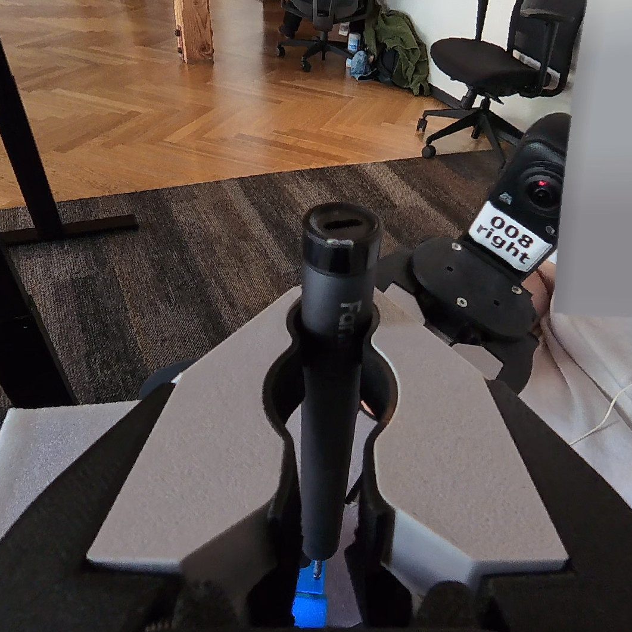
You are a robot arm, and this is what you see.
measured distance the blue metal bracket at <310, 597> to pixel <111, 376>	3.9 feet
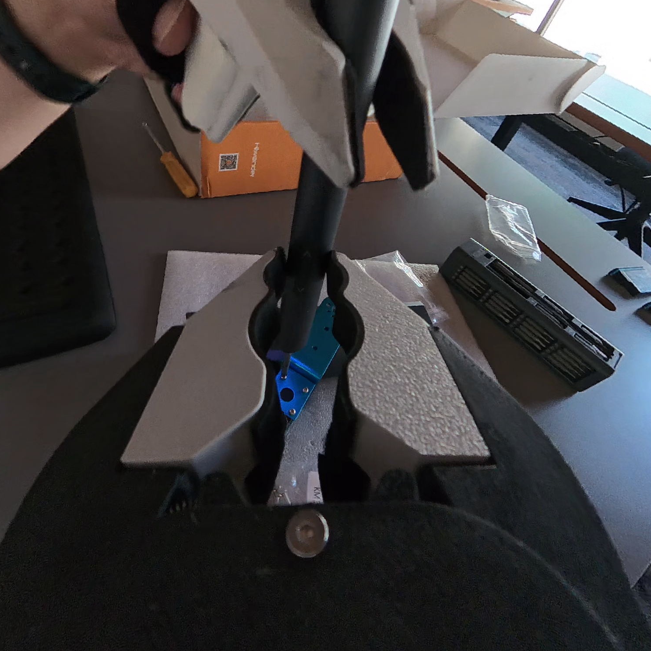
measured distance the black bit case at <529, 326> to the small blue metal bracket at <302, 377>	0.8 feet
